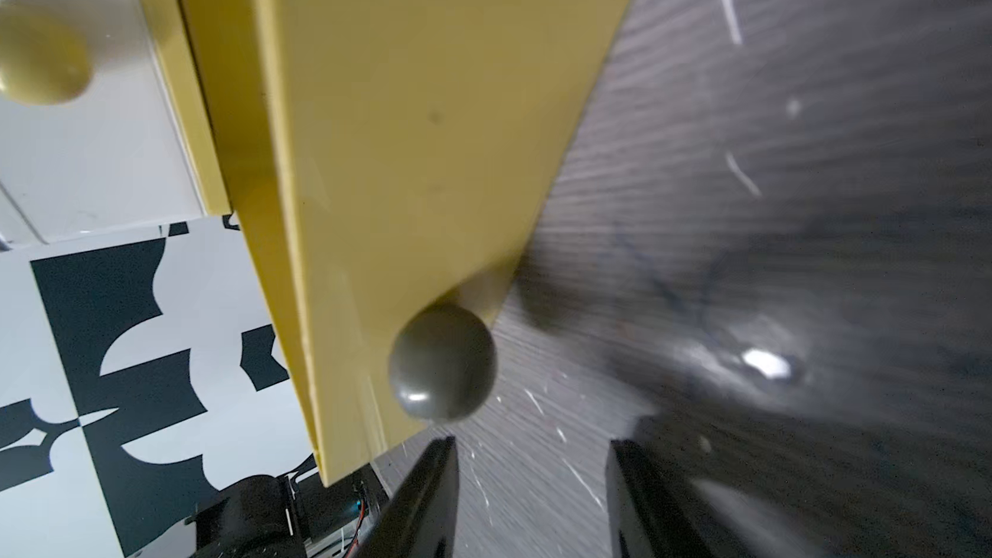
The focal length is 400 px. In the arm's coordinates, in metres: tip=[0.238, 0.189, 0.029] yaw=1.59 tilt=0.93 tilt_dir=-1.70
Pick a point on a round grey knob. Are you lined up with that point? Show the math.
Round grey knob: pixel (443, 357)
Where the gripper would land if lowered vertically: (597, 421)
Offset right in the picture ≈ -0.022 m
Offset up in the picture ≈ 0.020 m
Picture right, in the arm's axes = (cos(yaw), sin(yaw)) = (cos(1.59), sin(1.59)) = (-0.019, 1.000)
Picture up, in the arm's axes = (-sin(yaw), cos(yaw)) = (-1.000, -0.019)
Move = offset right * picture right + offset up * picture up = -0.022 * (-0.019, 1.000) + 0.020 * (-1.000, -0.019) = (-0.020, -0.022) m
Target = tip + move = (0.238, 0.189) + (-0.020, -0.022) = (0.218, 0.167) m
Length of the move = sqrt((-0.020)^2 + (-0.022)^2) = 0.030 m
Lined up (within 0.02 m)? 0.030 >= 0.02, so no
